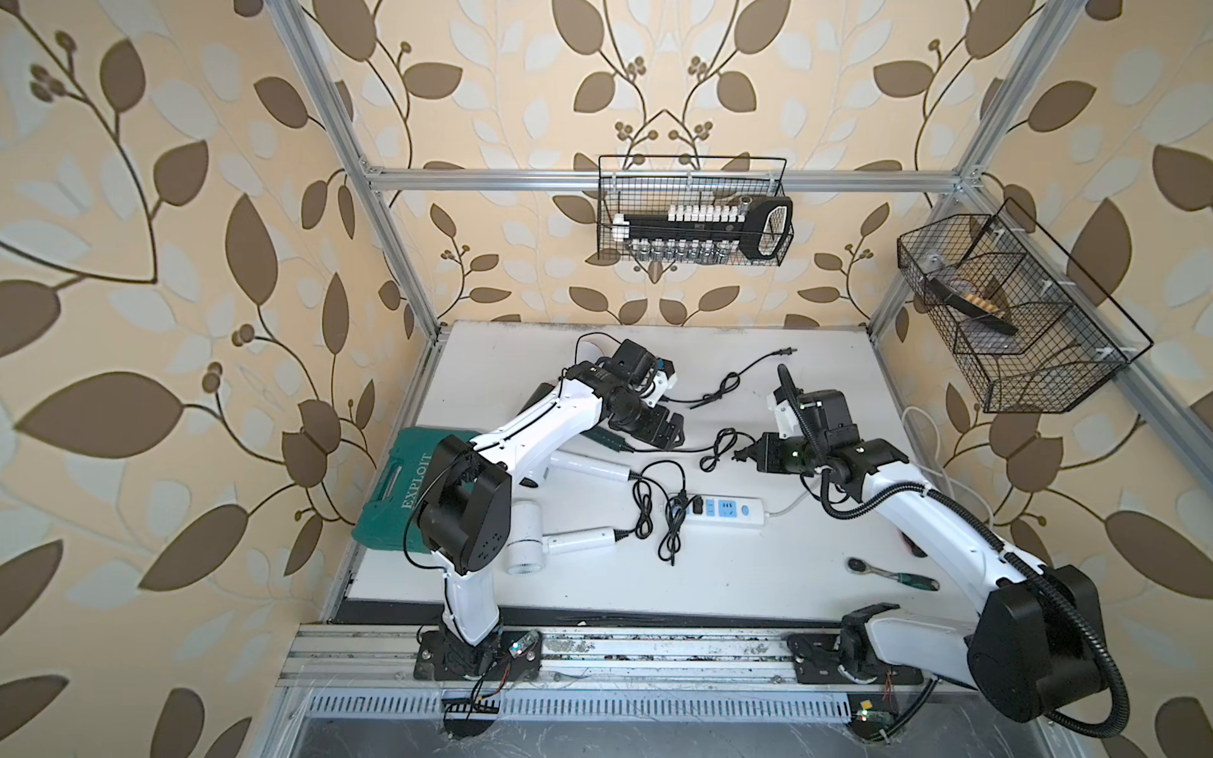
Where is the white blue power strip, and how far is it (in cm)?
(730, 510), 88.7 cm
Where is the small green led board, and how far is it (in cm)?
(529, 640), 76.0 cm
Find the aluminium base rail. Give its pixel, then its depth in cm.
(318, 655), 77.1 cm
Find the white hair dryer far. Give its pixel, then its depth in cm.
(731, 381), 111.2 cm
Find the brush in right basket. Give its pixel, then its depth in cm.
(994, 316), 76.7 cm
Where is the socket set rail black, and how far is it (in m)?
(759, 225), 0.852 m
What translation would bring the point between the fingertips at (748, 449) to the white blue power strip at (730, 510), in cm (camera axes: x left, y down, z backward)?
2.7, 12.2, -2.9
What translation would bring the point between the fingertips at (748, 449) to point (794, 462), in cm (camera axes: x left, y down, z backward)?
-3.4, -0.1, 13.6
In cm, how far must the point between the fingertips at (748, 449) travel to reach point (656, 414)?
20.5
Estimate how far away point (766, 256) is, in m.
0.903
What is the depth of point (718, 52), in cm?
78.1
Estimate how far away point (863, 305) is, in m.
1.205
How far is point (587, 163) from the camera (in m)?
0.925
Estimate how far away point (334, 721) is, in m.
0.703
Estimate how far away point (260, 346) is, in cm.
70.3
